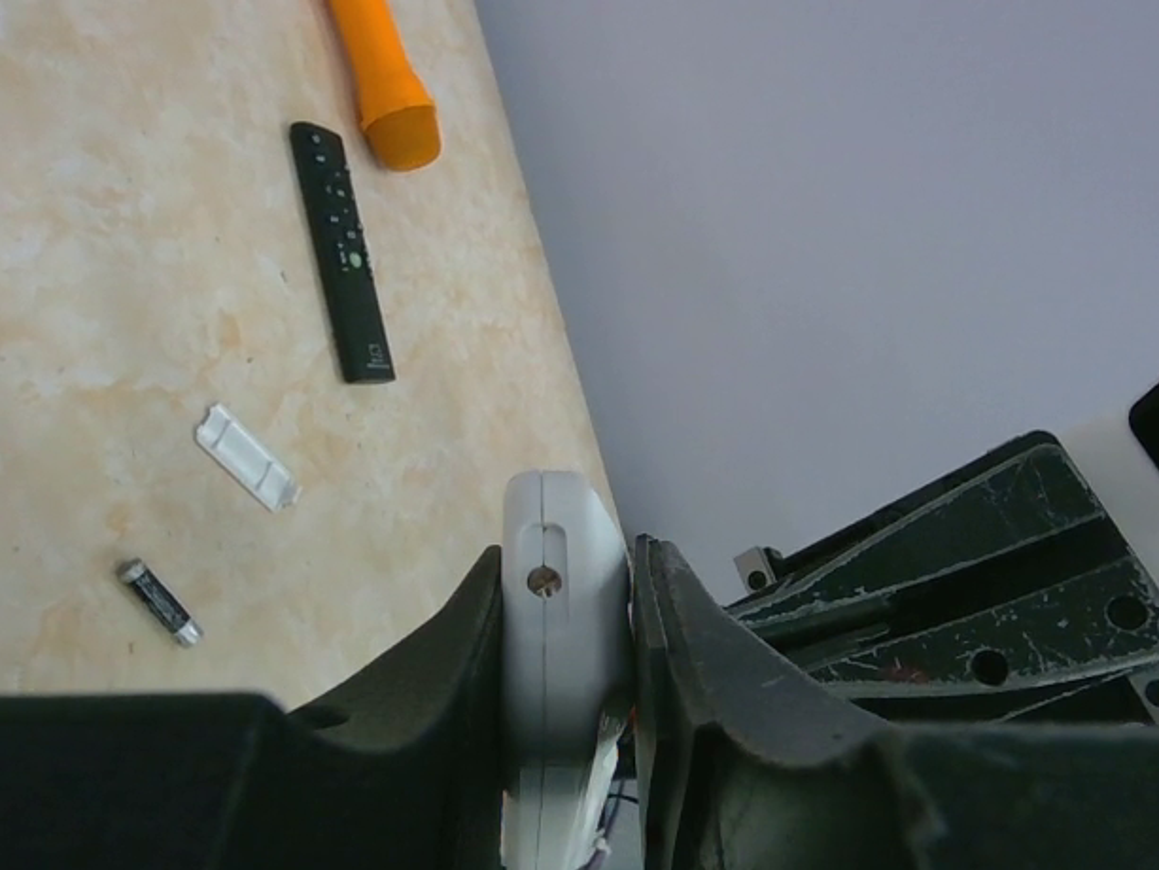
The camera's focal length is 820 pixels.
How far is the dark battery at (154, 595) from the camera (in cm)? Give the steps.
True size ~ 4.4 cm
Edge pixels: (123, 562), (197, 641)
Size in pixels = sqrt((197 - 123)**2 + (641 - 562)**2) = 108 px
Depth = focal length * true size / size in pixels = 820 * 4.4 / 108 = 33.4 cm
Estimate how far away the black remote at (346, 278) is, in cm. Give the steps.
True size ~ 14.9 cm
Edge pixels: (313, 125), (369, 382)
Size in pixels = sqrt((369 - 313)**2 + (382 - 125)**2) = 263 px
Depth = focal length * true size / size in pixels = 820 * 14.9 / 263 = 46.5 cm
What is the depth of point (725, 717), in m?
0.08
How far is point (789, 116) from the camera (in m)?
0.73
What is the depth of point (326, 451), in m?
0.44
